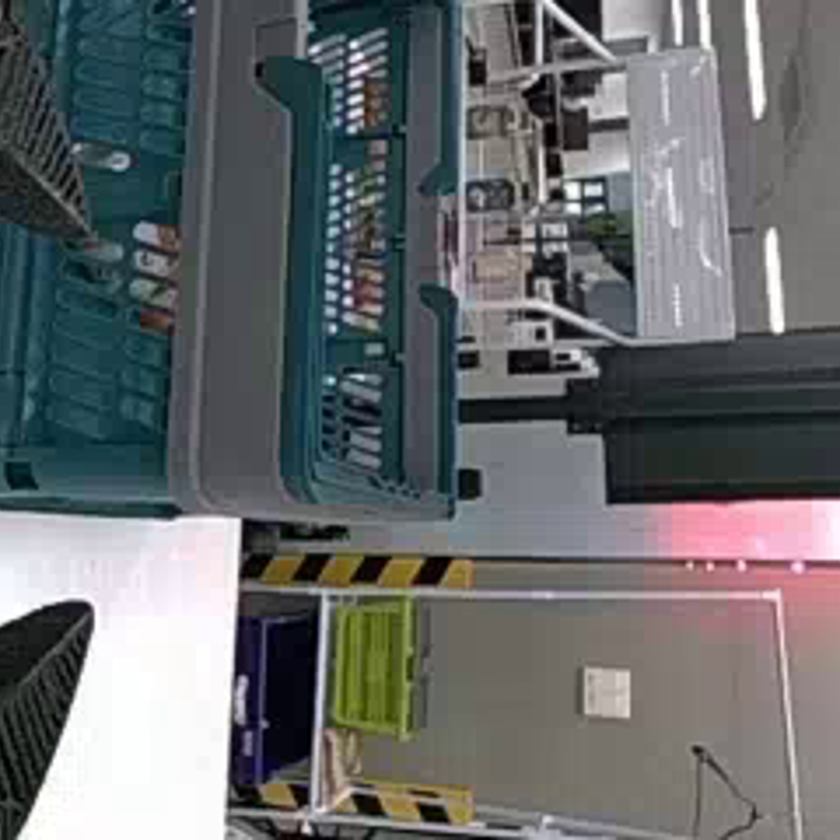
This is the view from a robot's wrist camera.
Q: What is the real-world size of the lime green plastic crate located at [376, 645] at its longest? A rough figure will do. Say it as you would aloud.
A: thirty centimetres
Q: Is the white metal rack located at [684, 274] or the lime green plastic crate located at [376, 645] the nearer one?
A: the white metal rack
